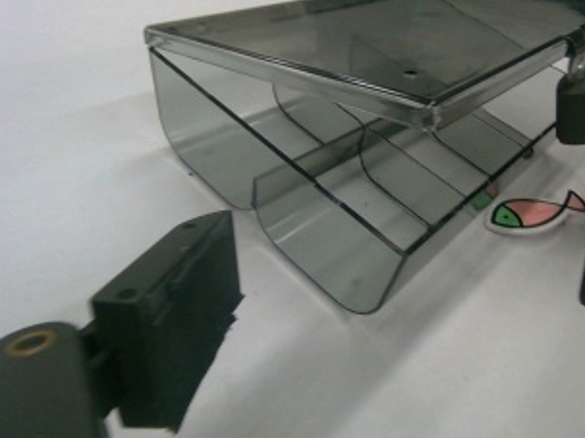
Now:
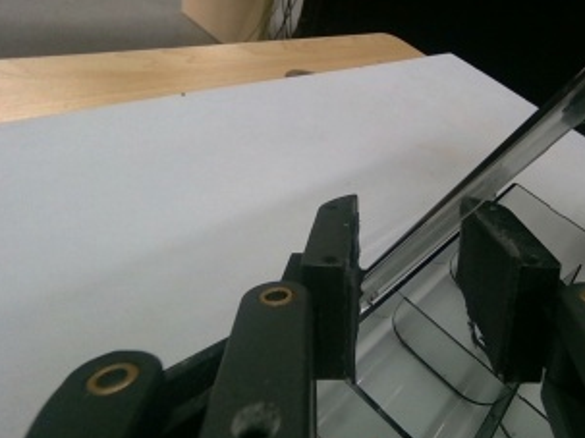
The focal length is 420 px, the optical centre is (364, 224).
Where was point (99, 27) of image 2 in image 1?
out of view
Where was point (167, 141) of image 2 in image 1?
out of view
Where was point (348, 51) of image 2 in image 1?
out of view
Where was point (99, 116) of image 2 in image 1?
out of view
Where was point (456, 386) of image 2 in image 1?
[331, 145]
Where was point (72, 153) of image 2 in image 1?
out of view
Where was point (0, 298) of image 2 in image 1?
out of view
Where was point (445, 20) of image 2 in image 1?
out of view
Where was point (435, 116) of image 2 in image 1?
out of view
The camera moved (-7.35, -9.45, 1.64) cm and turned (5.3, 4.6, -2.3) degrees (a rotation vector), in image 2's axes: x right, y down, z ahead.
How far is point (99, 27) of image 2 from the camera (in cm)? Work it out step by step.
Same point in image 1: out of view, so can't triangulate
Depth: about 141.1 cm
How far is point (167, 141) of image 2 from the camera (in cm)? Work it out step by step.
Same point in image 1: out of view, so can't triangulate
Depth: about 24.9 cm
